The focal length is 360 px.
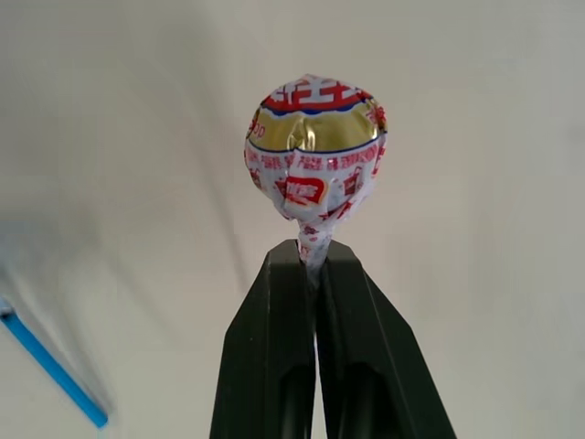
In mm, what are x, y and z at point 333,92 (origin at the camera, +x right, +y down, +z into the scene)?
(10, -26, 76)

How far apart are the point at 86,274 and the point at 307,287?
103mm

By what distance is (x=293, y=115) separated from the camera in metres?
0.07

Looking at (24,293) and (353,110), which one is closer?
(353,110)

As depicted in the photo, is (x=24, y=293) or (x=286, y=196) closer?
(x=286, y=196)

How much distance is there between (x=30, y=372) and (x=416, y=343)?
0.14 metres

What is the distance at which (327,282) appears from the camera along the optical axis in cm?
7.6

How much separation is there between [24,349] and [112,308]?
0.04 meters

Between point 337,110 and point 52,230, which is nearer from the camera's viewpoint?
point 337,110

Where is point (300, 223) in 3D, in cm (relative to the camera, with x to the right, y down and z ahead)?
(0.3, 0.2, 7.8)

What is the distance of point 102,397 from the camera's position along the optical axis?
0.452ft

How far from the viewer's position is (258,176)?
77 mm

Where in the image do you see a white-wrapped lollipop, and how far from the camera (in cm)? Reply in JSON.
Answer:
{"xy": [313, 151], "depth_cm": 7.1}

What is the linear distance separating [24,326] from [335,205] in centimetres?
13.3

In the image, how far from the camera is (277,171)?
0.241 feet

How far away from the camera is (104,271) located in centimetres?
13.8

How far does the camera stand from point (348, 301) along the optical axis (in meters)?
0.07

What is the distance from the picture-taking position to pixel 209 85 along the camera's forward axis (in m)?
0.13
